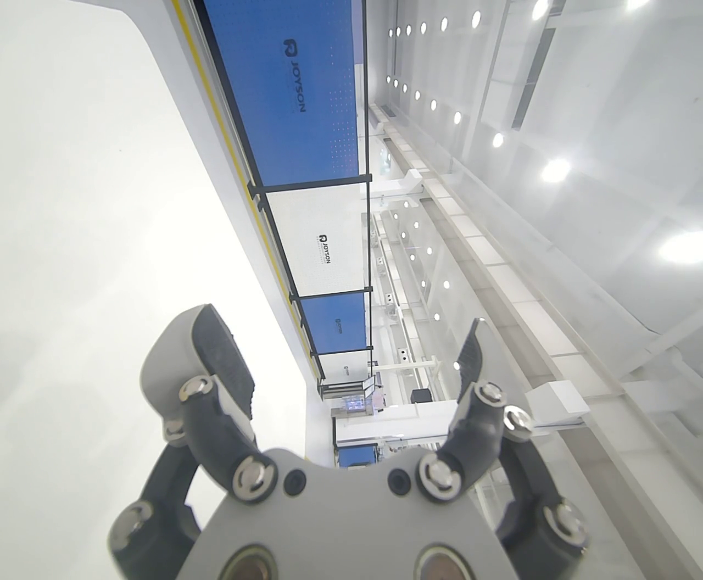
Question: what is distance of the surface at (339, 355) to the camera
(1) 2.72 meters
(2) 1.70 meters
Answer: 1

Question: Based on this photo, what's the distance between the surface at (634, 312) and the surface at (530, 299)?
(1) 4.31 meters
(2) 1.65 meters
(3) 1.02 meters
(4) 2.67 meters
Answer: 3

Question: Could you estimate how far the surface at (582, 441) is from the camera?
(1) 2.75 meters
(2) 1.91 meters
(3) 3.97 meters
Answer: 1

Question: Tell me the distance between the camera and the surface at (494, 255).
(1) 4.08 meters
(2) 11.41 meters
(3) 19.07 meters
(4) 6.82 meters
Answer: 1

